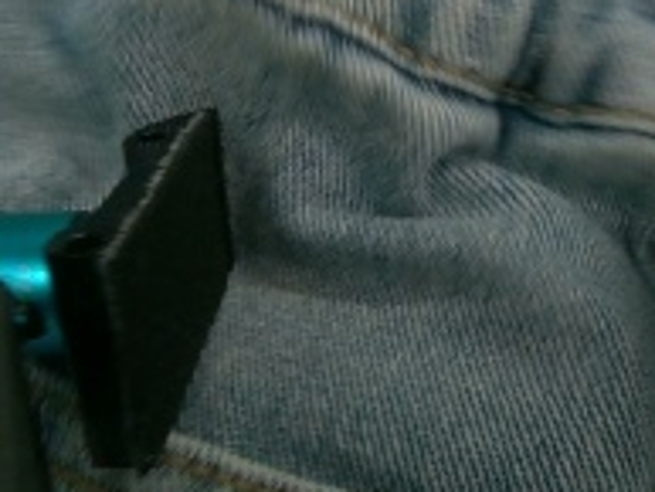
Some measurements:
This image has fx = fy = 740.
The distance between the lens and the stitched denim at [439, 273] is 10.2 centimetres.
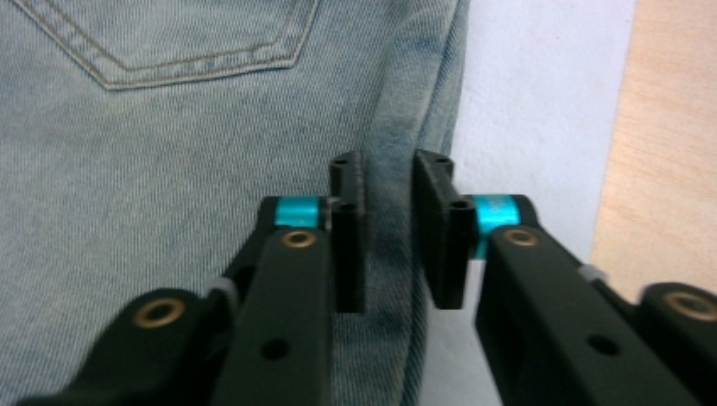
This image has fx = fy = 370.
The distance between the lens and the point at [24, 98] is 13.0 centimetres.
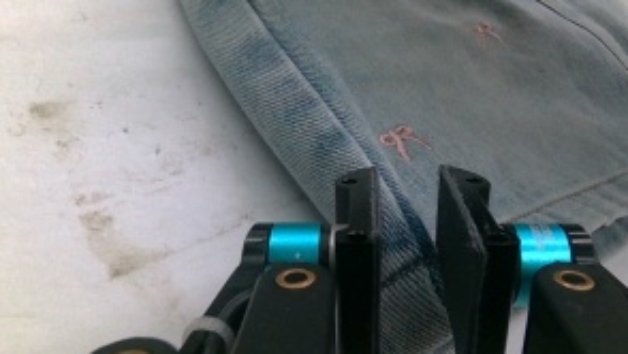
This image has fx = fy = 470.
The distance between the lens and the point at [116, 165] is 15.0 centimetres.
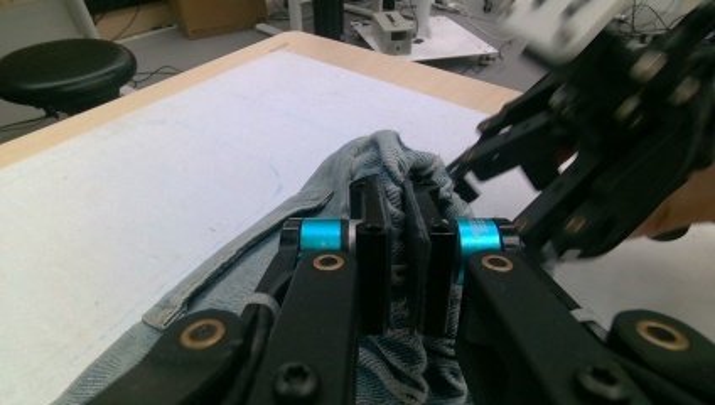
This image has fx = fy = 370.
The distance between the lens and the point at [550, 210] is 15.3 centimetres.
